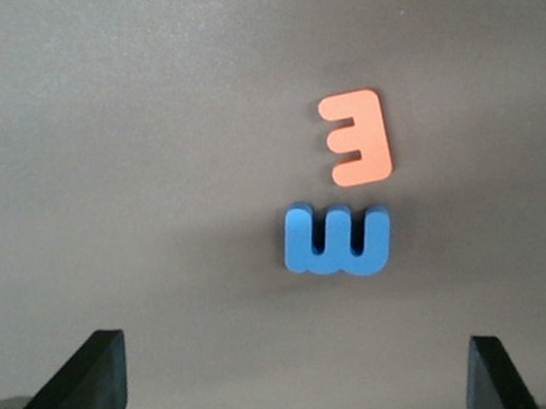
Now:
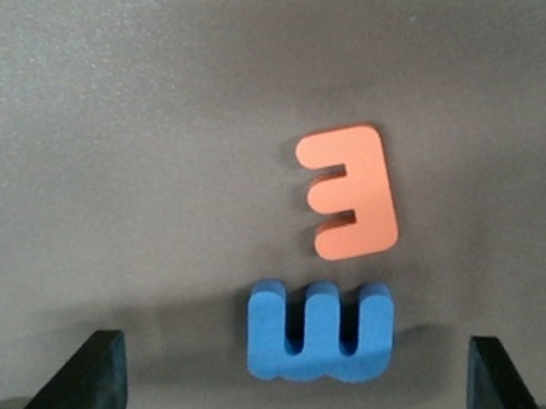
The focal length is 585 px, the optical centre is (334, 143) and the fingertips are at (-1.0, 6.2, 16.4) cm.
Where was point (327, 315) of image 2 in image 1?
[341, 227]
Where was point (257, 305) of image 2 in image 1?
[291, 221]
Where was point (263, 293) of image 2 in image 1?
[296, 212]
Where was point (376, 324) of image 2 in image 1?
[377, 234]
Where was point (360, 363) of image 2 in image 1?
[365, 261]
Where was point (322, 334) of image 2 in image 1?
[338, 241]
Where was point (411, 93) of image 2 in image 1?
[401, 66]
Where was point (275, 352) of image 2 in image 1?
[304, 254]
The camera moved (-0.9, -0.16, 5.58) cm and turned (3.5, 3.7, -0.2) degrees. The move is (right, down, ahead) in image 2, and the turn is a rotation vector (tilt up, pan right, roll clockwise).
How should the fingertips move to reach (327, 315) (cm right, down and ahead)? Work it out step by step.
In image 1: (341, 227)
Lens distortion: small
With the camera's turn undone = (341, 227) rotated by (-3.5, -3.7, 0.2) degrees = (303, 264)
Disparity in y = 264 − 315 = -51 px
Pixels from centre = 264 − 143 = 121 px
Depth = (focal length × move down − pixels from centre × move ahead) / disparity = (585 × (-0.16) − 121 × 5.58) / (-51) = (-93.6 − 675.18) / (-51) = -768.78 / (-51) = 15.1 cm
Right of the camera = (x − centre x) × depth / focal length = (327 − 334) × 15.1 / 585 = -0.2 cm
Down from the camera = (y − centre y) × depth / focal length = (315 − 143) × 15.1 / 585 = 4.4 cm
Offset = (right, down, depth) − fingertips = (-0.2, 4.4, 15.1) − (-1.0, 6.2, 16.4) = (0.8, -1.8, -1.3) cm
Would closing now pinch that exact spot? no
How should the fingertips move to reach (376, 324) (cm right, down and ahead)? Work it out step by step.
In image 1: (377, 234)
Lens distortion: small
With the camera's turn undone = (377, 234) rotated by (-3.5, -3.7, 0.2) degrees = (339, 271)
Disparity in y = 271 − 324 = -53 px
Pixels from centre = 271 − 143 = 128 px
Depth = (focal length × move down − pixels from centre × move ahead) / disparity = (585 × (-0.16) − 128 × 5.58) / (-53) = (-93.6 − 714.24) / (-53) = -807.84 / (-53) = 15.2 cm
Right of the camera = (x − centre x) × depth / focal length = (376 − 334) × 15.2 / 585 = 1.1 cm
Down from the camera = (y − centre y) × depth / focal length = (324 − 143) × 15.2 / 585 = 4.7 cm
Offset = (right, down, depth) − fingertips = (1.1, 4.7, 15.2) − (-1.0, 6.2, 16.4) = (2.1, -1.5, -1.2) cm
Would closing now pinch that exact spot? maybe
